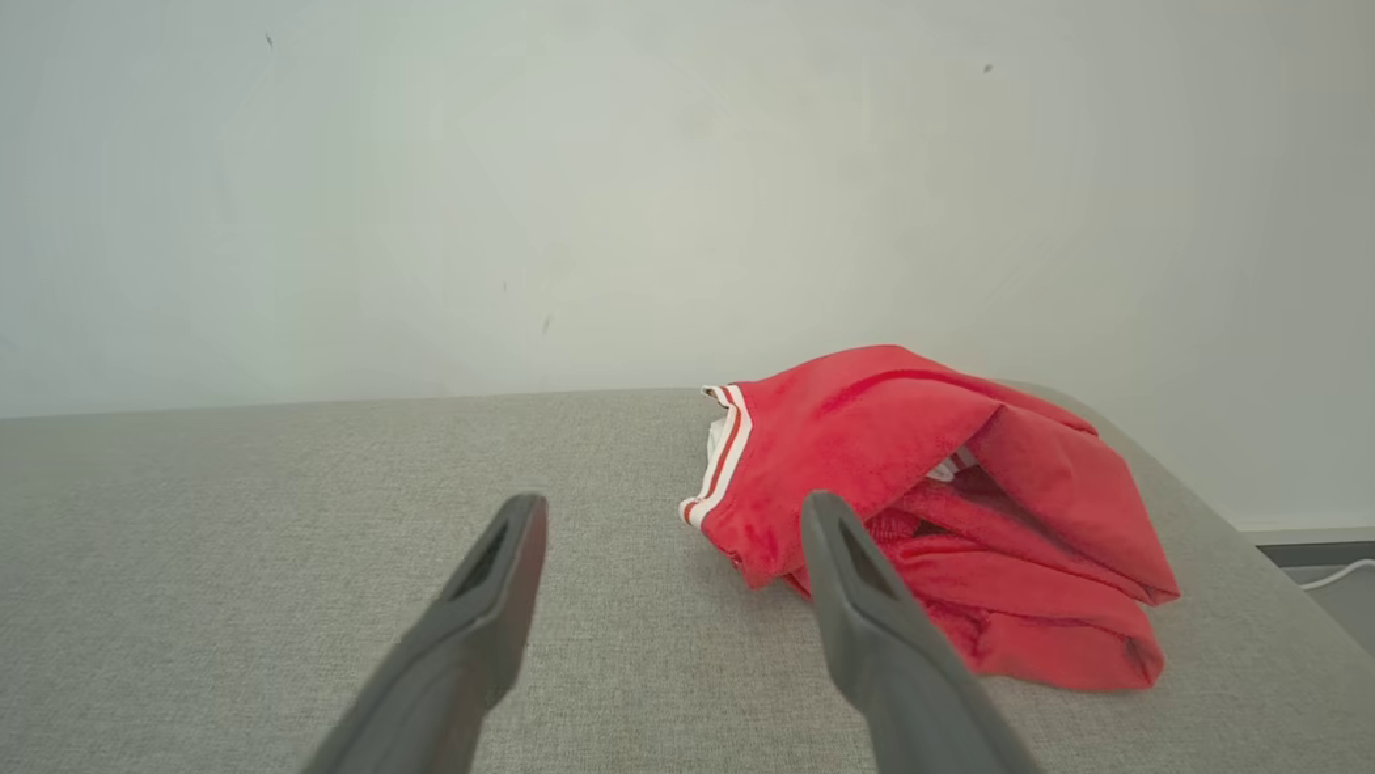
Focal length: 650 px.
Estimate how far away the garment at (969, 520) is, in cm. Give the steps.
Actual size ~ 19.9 cm
Edges: (714, 425), (1173, 597)
Size in the image = sqrt((1173 - 714)**2 + (597 - 425)**2) = 490 px
Distance = focal length * actual size / size in the image = 650 * 19.9 / 490 = 26.4 cm
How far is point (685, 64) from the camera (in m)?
0.490
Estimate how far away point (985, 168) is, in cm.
52.9
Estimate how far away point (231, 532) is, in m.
0.317
